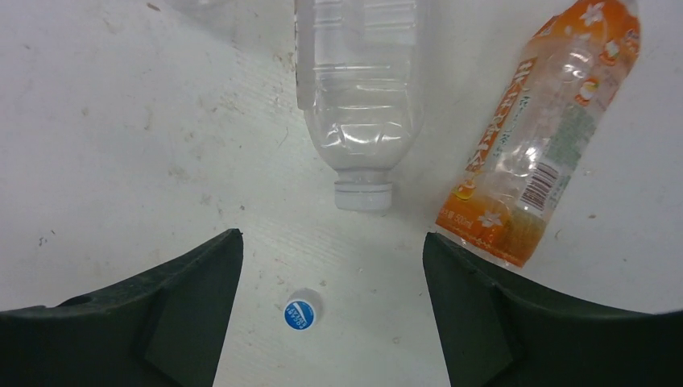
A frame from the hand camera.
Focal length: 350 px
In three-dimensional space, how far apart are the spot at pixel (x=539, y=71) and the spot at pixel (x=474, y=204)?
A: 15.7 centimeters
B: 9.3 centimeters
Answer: B
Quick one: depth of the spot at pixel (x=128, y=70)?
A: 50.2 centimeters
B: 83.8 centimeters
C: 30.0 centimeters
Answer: C
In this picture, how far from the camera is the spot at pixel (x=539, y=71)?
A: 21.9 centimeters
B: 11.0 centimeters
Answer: A
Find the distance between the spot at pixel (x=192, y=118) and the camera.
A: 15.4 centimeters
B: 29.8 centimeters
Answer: B
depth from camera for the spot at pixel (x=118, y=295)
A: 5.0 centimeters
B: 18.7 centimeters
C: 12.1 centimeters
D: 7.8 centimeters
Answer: D
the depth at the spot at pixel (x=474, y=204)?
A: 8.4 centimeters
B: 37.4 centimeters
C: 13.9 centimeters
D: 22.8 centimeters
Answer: D
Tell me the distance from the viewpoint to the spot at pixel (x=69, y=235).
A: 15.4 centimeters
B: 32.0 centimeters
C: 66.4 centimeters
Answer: B
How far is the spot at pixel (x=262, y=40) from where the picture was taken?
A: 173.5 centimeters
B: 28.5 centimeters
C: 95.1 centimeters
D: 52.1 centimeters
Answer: B
